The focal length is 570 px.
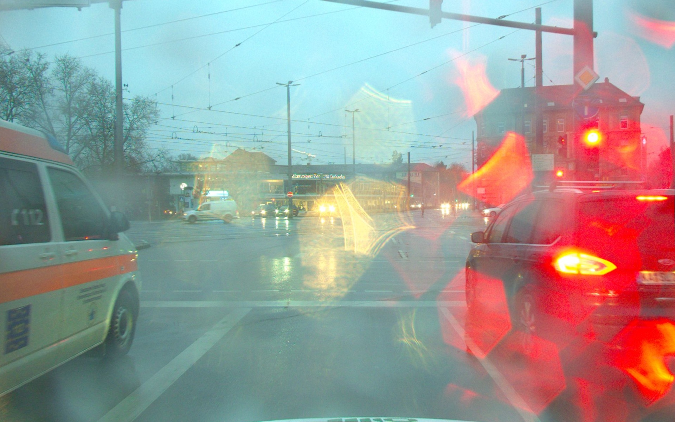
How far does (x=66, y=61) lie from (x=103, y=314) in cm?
912

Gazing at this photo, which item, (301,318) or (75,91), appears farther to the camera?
(75,91)

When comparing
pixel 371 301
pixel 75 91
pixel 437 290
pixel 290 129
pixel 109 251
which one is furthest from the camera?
pixel 290 129

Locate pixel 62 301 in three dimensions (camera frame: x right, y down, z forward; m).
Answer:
(-2.17, 0.69, 4.39)

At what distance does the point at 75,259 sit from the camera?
4539 millimetres

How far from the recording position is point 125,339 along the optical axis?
5.54m

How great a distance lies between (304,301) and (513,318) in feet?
15.2

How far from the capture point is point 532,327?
5.10 metres

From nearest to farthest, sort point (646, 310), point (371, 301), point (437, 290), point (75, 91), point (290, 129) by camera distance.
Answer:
point (646, 310) → point (371, 301) → point (437, 290) → point (75, 91) → point (290, 129)

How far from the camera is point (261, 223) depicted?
60.2m

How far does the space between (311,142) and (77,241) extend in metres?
56.1

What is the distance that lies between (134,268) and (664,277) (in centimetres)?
502

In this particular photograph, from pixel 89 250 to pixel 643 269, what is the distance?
4.79 metres

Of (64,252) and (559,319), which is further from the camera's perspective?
(559,319)

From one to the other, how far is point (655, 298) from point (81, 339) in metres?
4.85

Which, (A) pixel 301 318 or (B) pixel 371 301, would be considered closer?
(A) pixel 301 318

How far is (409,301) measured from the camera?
936cm

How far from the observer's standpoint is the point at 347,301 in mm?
9293

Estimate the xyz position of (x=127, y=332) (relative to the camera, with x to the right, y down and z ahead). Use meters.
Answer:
(-2.16, 1.19, 5.68)

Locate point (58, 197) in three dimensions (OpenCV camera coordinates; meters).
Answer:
(-2.19, -0.07, 4.37)

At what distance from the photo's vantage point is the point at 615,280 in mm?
4985

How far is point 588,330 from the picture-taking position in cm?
499

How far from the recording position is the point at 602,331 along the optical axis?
4.96 m
